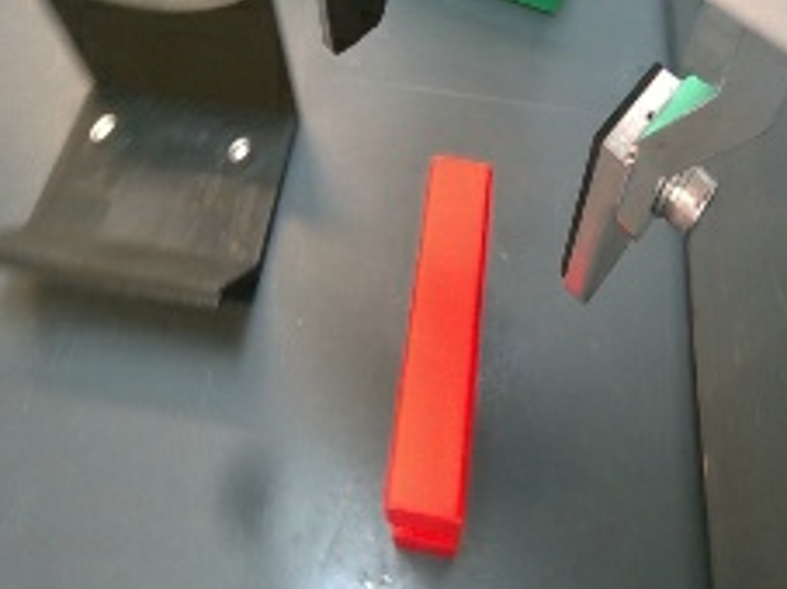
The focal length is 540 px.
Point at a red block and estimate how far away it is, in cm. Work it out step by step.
Location: (428, 486)
Edges: (406, 351), (475, 358)
Apparent size = sqrt((475 - 406)^2 + (358 - 351)^2) = 69 px
Physical size: about 2.3 cm
Distance = focal length * physical size / apparent size = 540 * 2.3 / 69 = 18.0 cm
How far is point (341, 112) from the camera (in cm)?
30.3
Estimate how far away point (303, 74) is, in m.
0.314
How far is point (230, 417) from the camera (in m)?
0.235
